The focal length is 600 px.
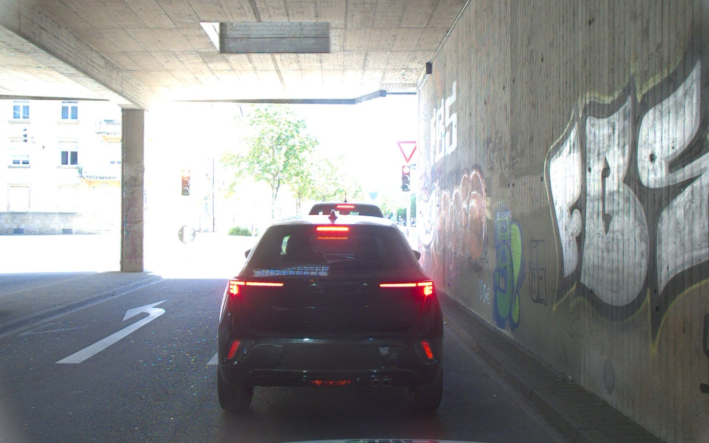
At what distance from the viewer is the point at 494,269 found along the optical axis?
8.34m

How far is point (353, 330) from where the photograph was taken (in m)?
4.29

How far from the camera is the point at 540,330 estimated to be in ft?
21.3

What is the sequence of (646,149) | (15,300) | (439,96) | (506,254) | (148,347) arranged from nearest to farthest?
(646,149) < (148,347) < (506,254) < (15,300) < (439,96)

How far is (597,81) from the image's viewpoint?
16.7ft

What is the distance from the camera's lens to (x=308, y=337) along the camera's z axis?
4200 millimetres

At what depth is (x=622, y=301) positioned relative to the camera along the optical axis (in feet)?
15.1

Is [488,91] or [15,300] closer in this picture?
[488,91]

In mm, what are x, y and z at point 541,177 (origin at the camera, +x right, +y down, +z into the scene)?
(1955, -421, 6446)

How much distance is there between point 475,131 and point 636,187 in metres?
5.17

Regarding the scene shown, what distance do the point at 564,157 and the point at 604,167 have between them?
2.86 ft

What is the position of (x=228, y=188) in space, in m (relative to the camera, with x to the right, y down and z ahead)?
(-12.96, -2.76, 58.67)

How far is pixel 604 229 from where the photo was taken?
16.4 ft

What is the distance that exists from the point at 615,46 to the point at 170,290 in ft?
33.6

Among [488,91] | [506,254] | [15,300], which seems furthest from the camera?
[15,300]

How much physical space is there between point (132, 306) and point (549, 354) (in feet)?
23.3

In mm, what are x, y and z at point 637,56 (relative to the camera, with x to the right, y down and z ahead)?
(2055, -1144, 4428)

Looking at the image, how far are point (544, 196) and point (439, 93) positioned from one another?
672 centimetres

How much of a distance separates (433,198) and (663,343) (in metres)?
9.54

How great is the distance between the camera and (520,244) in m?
7.10

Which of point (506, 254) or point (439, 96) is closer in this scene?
point (506, 254)

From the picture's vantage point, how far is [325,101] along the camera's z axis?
57.8 ft

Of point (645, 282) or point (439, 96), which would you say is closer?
point (645, 282)
